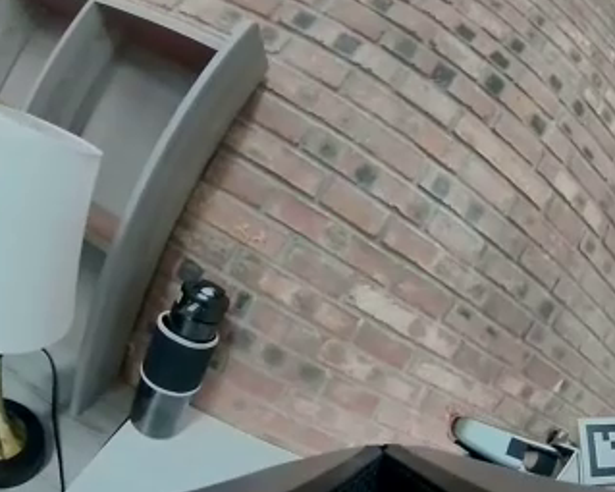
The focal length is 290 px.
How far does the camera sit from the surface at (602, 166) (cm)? 44.4 centimetres
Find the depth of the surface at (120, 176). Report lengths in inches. 18.5 inches
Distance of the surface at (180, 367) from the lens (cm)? 37.3 centimetres
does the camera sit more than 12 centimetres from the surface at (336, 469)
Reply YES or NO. NO
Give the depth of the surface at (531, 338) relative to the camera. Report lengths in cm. 46.1 centimetres
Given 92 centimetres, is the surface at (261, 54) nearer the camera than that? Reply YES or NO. YES
